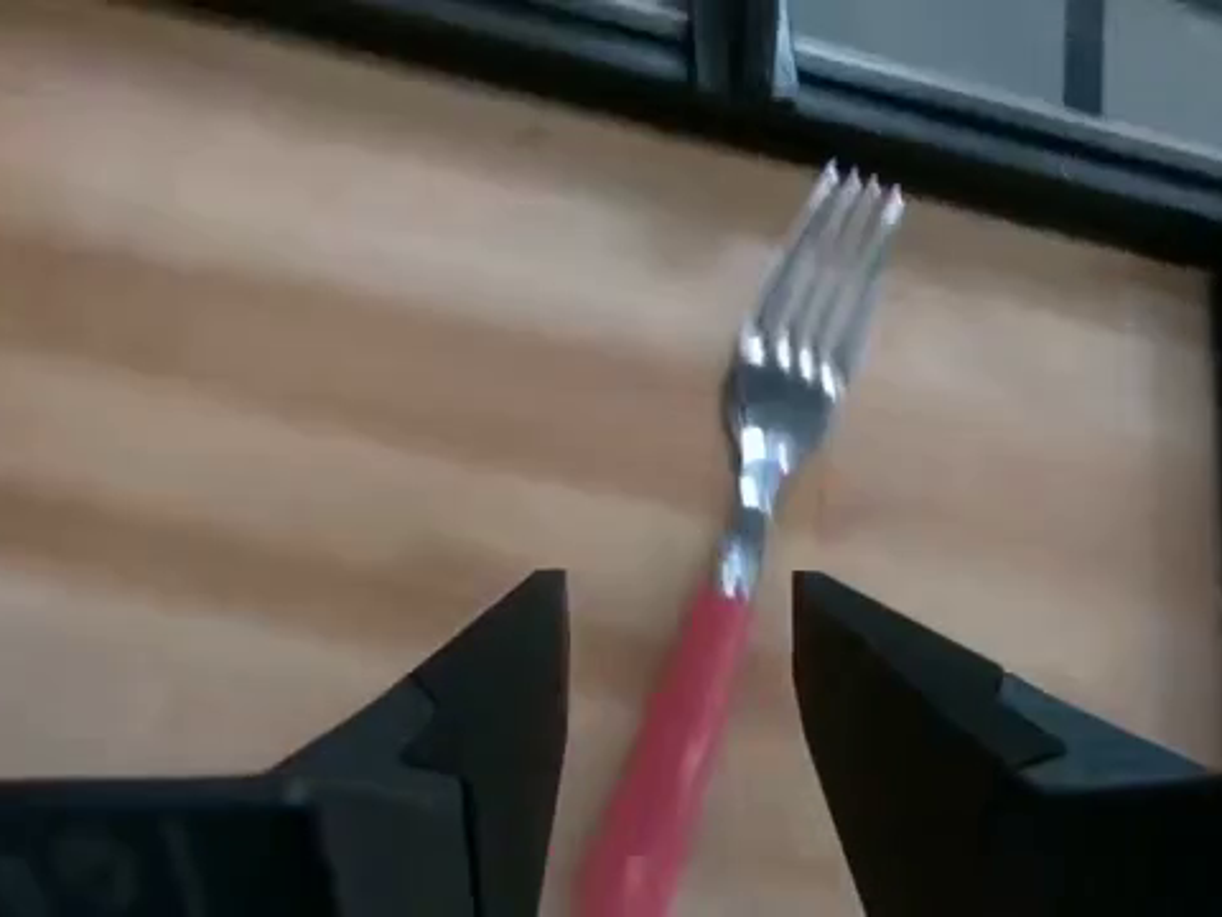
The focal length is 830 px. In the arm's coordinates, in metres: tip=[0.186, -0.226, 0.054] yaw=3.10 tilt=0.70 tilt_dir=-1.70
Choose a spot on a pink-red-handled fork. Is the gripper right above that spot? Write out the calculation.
Pink-red-handled fork: pixel (701, 681)
Where the gripper would land: (634, 656)
Error right in the image ≈ 0.013 m
Error up in the image ≈ -0.005 m
Image right, in the arm's axes = (cos(yaw), sin(yaw)) = (cos(3.10), sin(3.10)) = (-0.999, 0.042)
Image up, in the arm's axes = (-sin(yaw), cos(yaw)) = (-0.042, -0.999)
Move = error right × image right + error up × image up = 0.013 × (-0.999, 0.042) + (-0.005) × (-0.042, -0.999) = (-0.013, 0.006) m
Target = tip + move = (0.186, -0.226) + (-0.013, 0.006) = (0.173, -0.220) m
Distance to move = √((-0.013)² + 0.006²) = 0.014 m
Lined up (within 0.02 m)? 0.014 < 0.02, so yes
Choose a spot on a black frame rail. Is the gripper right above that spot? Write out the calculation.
Black frame rail: pixel (1004, 131)
Where the gripper would land: (634, 656)
Error right in the image ≈ 0.094 m
Error up in the image ≈ 0.131 m
Image right, in the arm's axes = (cos(yaw), sin(yaw)) = (cos(3.10), sin(3.10)) = (-0.999, 0.042)
Image up, in the arm's axes = (-sin(yaw), cos(yaw)) = (-0.042, -0.999)
Move = error right × image right + error up × image up = 0.094 × (-0.999, 0.042) + 0.131 × (-0.042, -0.999) = (-0.099, -0.127) m
Target = tip + move = (0.186, -0.226) + (-0.099, -0.127) = (0.087, -0.353) m
Distance to move = √((-0.099)² + (-0.127)²) = 0.161 m
Lined up (within 0.02 m)? 0.161 ≥ 0.02, so no
